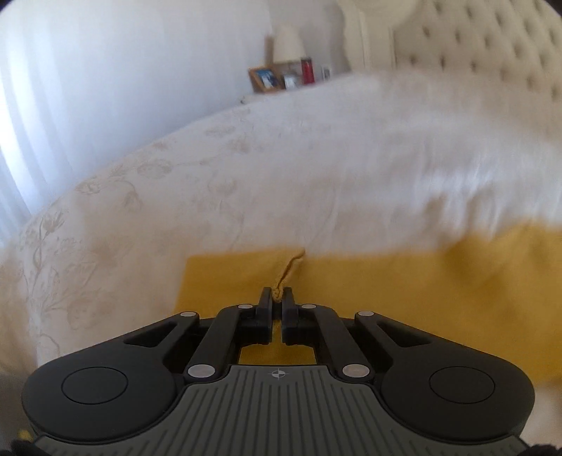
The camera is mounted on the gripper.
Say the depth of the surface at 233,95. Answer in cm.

Roughly 131.9 cm.

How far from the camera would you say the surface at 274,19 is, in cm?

Roughly 126.6 cm.

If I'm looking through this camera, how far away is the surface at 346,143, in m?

Roughly 0.371 m.

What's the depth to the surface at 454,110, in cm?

Roughly 54.3 cm.

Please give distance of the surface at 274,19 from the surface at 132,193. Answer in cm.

Roughly 165.5 cm.

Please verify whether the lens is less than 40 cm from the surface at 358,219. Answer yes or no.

Yes.

